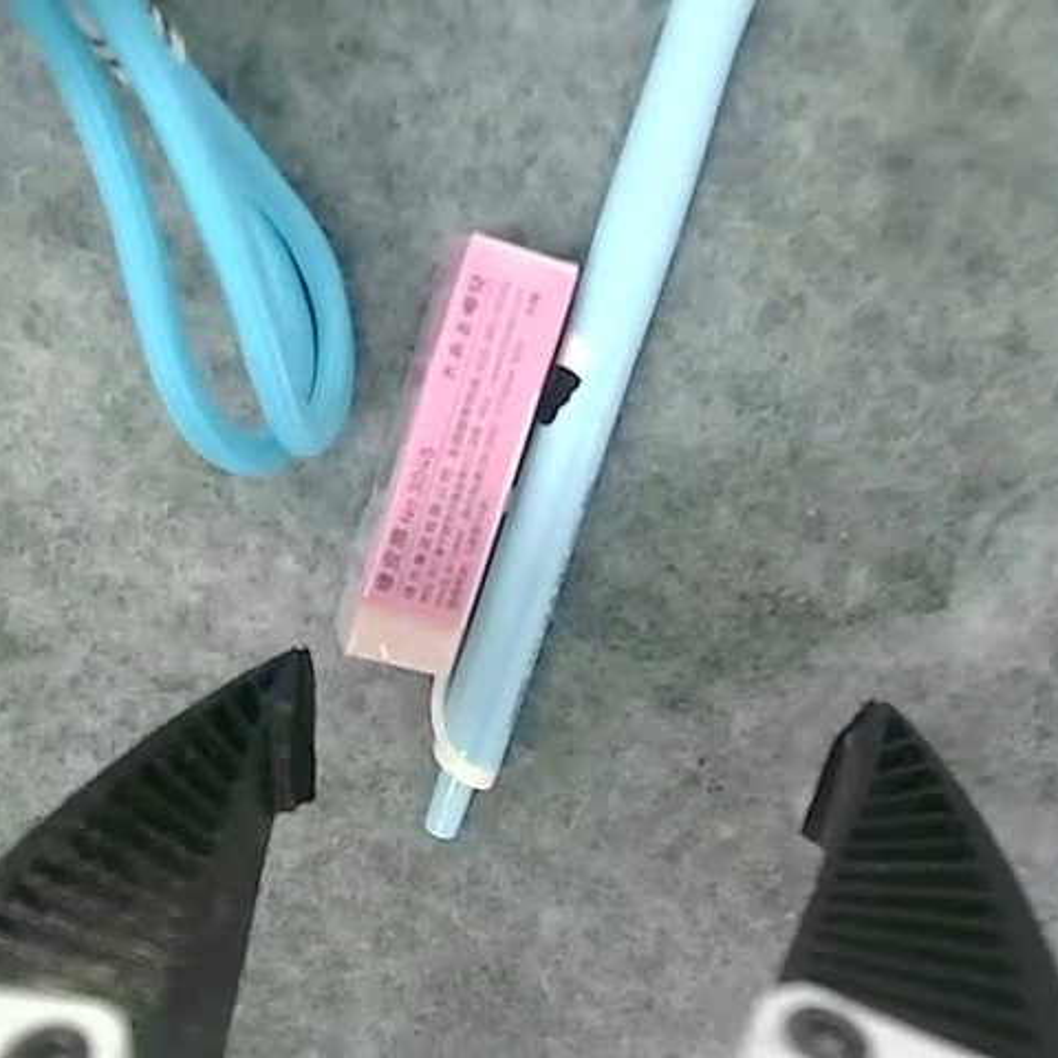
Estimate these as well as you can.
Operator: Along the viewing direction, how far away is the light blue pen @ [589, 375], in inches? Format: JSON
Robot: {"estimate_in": 5.4}
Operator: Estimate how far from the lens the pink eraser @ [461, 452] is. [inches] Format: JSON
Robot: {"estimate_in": 5.3}
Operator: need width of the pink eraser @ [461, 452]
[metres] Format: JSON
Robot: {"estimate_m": 0.016}
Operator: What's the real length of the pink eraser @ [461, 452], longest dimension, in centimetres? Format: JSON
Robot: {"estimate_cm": 5.9}
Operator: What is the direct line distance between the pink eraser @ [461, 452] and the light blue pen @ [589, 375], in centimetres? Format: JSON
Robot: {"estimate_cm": 2.1}
